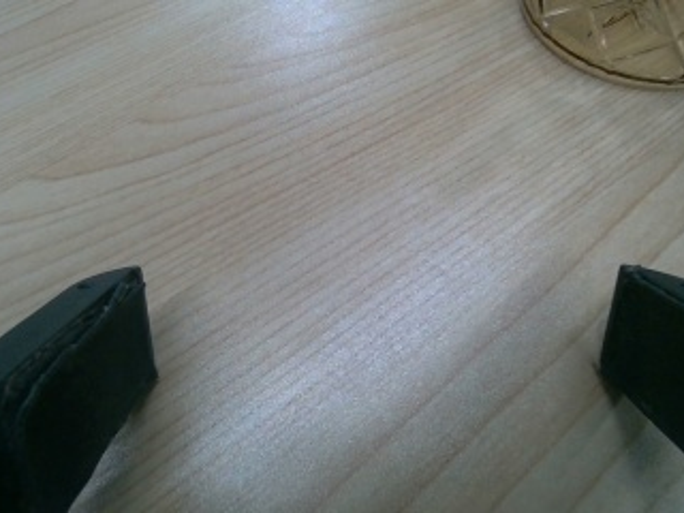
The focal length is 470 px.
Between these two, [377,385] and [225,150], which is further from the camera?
[225,150]

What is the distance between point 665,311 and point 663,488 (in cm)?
4.3

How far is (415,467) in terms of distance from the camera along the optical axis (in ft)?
0.306

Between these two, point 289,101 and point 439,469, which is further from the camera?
point 289,101

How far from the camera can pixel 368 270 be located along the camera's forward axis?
4.37 inches

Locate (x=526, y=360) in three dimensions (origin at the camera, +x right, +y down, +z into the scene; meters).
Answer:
(0.041, 0.023, 0.104)

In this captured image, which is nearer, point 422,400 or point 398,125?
point 422,400

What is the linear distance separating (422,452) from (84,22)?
0.520 ft

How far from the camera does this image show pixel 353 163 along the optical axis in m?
0.124

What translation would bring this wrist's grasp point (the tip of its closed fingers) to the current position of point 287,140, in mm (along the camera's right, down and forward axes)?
(-21, -39, 13)

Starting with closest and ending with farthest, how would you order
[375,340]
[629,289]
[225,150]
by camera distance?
[629,289] < [375,340] < [225,150]

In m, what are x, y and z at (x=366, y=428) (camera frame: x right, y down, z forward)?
(0.005, 0.036, 0.096)

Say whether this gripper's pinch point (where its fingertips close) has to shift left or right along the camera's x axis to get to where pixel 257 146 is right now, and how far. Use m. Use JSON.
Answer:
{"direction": "left", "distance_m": 0.029}

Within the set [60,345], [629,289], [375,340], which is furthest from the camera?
[375,340]

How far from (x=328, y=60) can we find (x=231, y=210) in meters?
0.058

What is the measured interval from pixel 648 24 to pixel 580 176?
0.191ft

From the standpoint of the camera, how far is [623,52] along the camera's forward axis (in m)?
0.139

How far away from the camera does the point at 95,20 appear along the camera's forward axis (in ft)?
0.474

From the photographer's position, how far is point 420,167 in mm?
124

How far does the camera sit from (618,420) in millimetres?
99

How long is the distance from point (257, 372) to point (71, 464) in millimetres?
41

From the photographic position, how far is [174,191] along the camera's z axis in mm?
118

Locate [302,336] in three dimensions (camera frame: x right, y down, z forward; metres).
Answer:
(-0.009, 0.018, 0.103)

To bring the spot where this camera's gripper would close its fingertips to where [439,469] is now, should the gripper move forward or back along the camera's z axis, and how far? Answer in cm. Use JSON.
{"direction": "back", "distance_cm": 2.1}

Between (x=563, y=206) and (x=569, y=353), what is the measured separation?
0.039 metres

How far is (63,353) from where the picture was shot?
60 mm

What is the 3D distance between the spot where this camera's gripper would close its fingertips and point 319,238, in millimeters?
17
